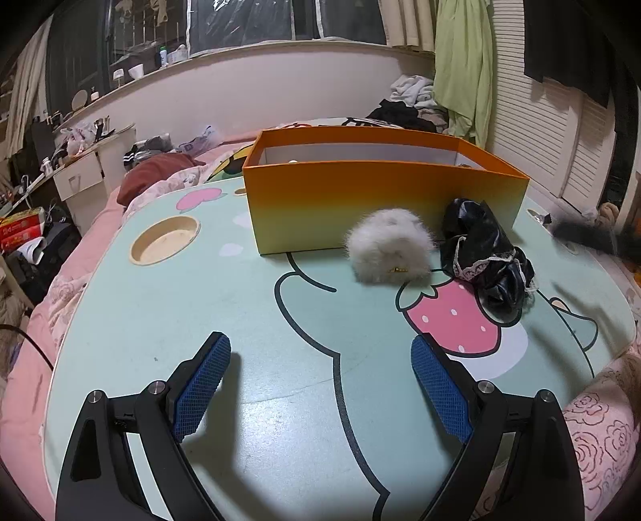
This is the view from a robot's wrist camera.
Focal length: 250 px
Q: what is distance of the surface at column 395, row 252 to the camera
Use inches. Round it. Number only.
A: 6
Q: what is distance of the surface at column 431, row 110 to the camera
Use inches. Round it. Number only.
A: 42
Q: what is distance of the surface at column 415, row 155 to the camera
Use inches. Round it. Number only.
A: 10
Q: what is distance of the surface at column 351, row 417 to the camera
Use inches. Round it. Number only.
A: 4
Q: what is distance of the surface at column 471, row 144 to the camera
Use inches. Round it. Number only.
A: 9
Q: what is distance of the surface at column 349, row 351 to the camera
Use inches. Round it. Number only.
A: 5
